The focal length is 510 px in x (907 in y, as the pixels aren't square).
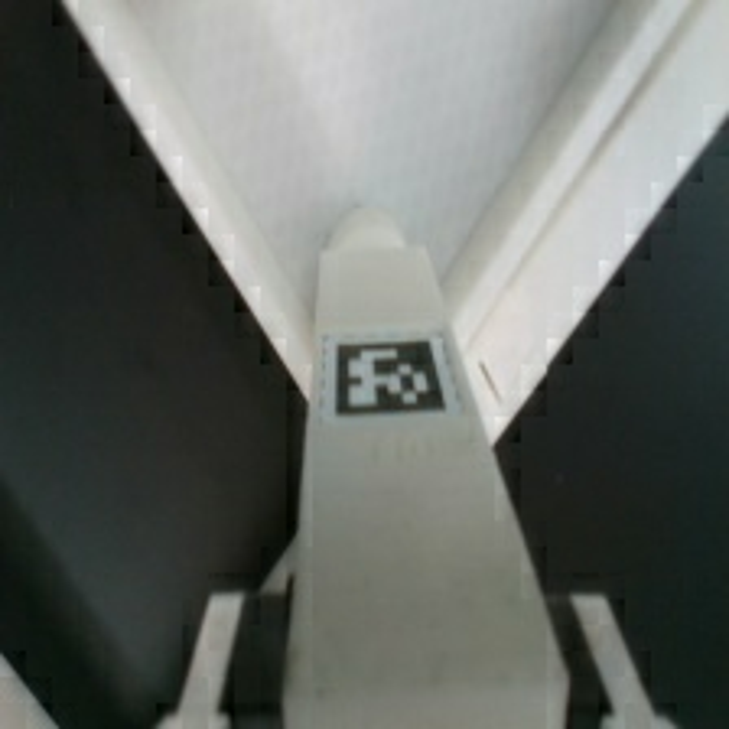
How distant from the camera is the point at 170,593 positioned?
0.684ft

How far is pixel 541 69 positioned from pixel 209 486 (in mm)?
150

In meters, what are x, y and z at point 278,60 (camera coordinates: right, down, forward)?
(-0.031, -0.056, 0.173)

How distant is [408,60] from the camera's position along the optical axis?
0.18 metres

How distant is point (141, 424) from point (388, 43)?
0.12 meters

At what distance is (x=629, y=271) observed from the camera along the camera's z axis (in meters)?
0.20

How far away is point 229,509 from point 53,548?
6.8cm

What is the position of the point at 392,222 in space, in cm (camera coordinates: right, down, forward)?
(0.8, -2.7, 18.0)

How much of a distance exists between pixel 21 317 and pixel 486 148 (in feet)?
0.56

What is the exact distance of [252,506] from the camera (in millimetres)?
204

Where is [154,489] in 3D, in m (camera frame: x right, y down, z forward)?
(-0.083, 0.029, 0.200)

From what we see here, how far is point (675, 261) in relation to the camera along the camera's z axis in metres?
0.20

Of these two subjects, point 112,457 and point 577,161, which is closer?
point 577,161

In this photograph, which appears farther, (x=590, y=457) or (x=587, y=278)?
(x=590, y=457)

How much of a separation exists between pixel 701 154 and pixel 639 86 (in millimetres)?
53

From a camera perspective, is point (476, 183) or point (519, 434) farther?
point (519, 434)

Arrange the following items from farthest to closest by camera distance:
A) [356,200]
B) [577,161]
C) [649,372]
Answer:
1. [649,372]
2. [356,200]
3. [577,161]

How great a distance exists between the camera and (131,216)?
0.18 m

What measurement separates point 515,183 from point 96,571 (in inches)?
7.09

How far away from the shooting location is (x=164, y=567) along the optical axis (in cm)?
20.6

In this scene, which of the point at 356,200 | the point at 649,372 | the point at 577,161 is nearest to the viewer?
the point at 577,161

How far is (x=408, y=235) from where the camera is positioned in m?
0.19

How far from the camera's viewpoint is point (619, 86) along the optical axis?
158 millimetres
